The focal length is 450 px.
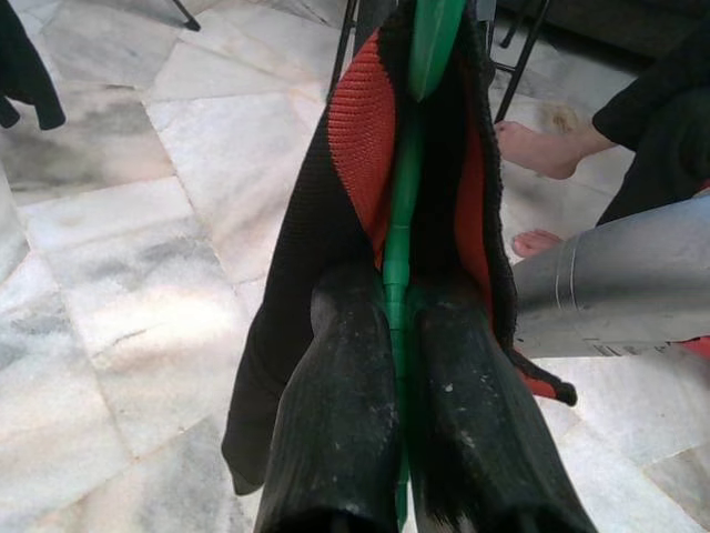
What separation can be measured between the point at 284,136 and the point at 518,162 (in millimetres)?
547

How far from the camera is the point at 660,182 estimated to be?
0.69m

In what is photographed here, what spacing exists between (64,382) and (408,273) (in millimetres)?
859

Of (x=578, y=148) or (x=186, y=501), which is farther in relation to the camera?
(x=578, y=148)

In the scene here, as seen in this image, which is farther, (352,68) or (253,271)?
(253,271)

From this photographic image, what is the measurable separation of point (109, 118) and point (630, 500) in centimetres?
133.2

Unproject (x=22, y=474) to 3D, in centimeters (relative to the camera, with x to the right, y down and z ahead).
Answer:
(-51.7, 31.4, 68.6)

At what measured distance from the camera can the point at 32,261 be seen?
32.94 inches

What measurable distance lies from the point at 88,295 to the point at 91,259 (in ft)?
0.25

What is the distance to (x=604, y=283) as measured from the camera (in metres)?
0.30

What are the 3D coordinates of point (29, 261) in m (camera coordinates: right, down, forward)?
(-0.621, -0.019, 0.836)

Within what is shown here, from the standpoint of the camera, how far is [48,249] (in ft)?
2.79

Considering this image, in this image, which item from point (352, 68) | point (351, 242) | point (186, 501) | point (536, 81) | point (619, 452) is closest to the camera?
point (352, 68)

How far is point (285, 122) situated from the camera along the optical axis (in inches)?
42.15

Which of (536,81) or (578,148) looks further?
(536,81)

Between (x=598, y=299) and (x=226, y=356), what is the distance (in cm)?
66.3

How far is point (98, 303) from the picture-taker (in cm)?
81.8

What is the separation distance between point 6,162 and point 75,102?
20.5 cm

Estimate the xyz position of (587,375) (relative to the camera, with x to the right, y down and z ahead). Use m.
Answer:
(0.471, 0.214, 0.904)

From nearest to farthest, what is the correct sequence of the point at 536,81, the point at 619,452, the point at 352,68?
the point at 352,68
the point at 619,452
the point at 536,81

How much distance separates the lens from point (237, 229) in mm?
929

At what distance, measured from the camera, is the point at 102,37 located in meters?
1.12

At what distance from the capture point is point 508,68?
1024mm
